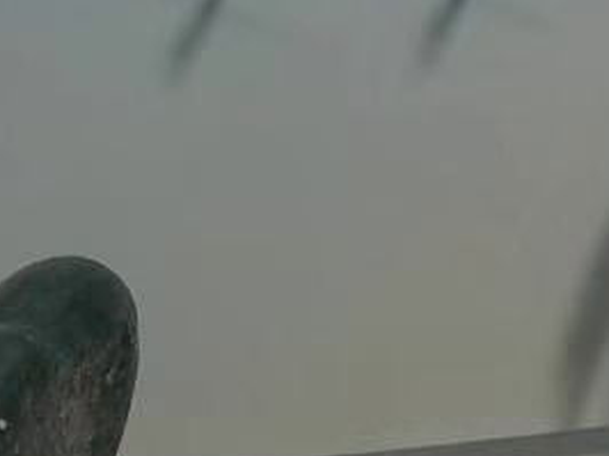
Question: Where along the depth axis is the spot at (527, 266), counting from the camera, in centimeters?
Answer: 25.2 cm

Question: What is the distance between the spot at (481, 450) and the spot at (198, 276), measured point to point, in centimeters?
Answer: 9.7 cm

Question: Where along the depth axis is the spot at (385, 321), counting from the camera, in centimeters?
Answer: 25.3 cm

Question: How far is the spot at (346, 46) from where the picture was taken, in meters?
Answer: 0.233 m

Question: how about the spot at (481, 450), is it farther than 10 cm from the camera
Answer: yes

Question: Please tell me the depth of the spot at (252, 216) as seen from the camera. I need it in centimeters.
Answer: 24.2 cm

